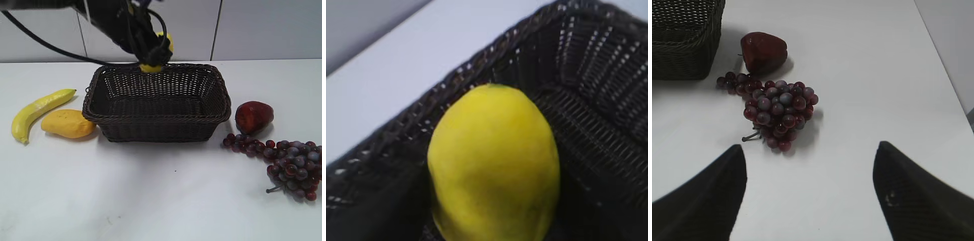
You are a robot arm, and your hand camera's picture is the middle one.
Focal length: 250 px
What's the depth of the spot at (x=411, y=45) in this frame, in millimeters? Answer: 334 mm
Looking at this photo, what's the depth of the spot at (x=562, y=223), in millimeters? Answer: 106 mm
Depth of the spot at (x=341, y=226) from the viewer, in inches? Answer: 2.6 in
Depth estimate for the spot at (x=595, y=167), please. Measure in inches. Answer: 9.4 in
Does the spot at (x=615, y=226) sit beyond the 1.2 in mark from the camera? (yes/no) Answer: yes
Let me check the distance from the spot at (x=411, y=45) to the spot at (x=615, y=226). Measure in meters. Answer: 0.323 m
